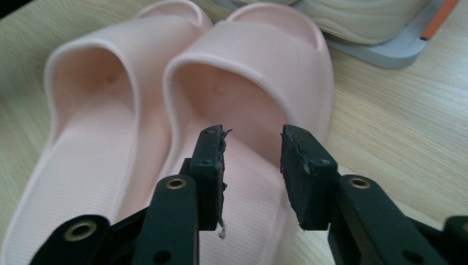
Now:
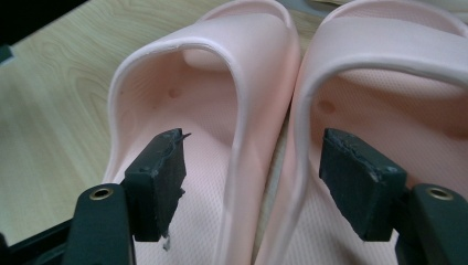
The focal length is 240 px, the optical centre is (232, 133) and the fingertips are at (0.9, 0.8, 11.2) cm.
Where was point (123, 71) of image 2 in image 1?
[52, 62]
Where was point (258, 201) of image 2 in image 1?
[161, 159]
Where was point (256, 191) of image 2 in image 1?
[159, 152]
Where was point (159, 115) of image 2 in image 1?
[96, 97]
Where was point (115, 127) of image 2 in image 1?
[53, 106]
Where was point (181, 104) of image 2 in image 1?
[116, 88]
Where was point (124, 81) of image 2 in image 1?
[55, 69]
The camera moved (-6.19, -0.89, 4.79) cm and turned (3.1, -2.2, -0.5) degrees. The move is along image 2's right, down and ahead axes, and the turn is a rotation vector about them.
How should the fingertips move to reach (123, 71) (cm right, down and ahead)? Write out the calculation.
Same point in image 1: (52, 62)
Lens distortion: small
Corrected for the turn = (52, 62) rotated by (-3.1, 2.2, 0.5) degrees = (69, 76)
Parallax in x = 69 − 123 = -54 px
Pixels from centre = 69 − 232 = -163 px
Depth = (focal length × move right − pixels from centre × move ahead) ÷ parallax = (240 × (-6.19) − (-163) × 4.79) ÷ (-54) = (-1485.6 − (-780.77)) ÷ (-54) = -704.83 ÷ (-54) = 13.1 cm
Right of the camera = (x − centre x) × depth ÷ focal length = (123 − 232) × 13.1 ÷ 240 = -5.9 cm
Down from the camera = (y − centre y) × depth ÷ focal length = (71 − 133) × 13.1 ÷ 240 = -3.4 cm
Offset = (right, down, depth) − fingertips = (-5.9, -3.4, 13.1) − (0.9, 0.8, 11.2) = (-6.8, -4.2, 1.9) cm
Would the fingertips close on that exact spot? no
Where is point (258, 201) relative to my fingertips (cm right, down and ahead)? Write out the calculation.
Same point in image 1: (161, 159)
Lens distortion: small
Corrected for the turn = (161, 159) rotated by (-3.1, 2.2, 0.5) degrees = (170, 171)
Parallax in x = 170 − 258 = -88 px
Pixels from centre = 170 − 232 = -62 px
Depth = (focal length × move right − pixels from centre × move ahead) ÷ parallax = (240 × (-6.19) − (-62) × 4.79) ÷ (-88) = (-1485.6 − (-296.98)) ÷ (-88) = -1188.62 ÷ (-88) = 13.5 cm
Right of the camera = (x − centre x) × depth ÷ focal length = (258 − 232) × 13.5 ÷ 240 = 1.5 cm
Down from the camera = (y − centre y) × depth ÷ focal length = (201 − 133) × 13.5 ÷ 240 = 3.8 cm
Offset = (right, down, depth) − fingertips = (1.5, 3.8, 13.5) − (0.9, 0.8, 11.2) = (0.6, 3.0, 2.3) cm
Would the fingertips close on that exact spot? no
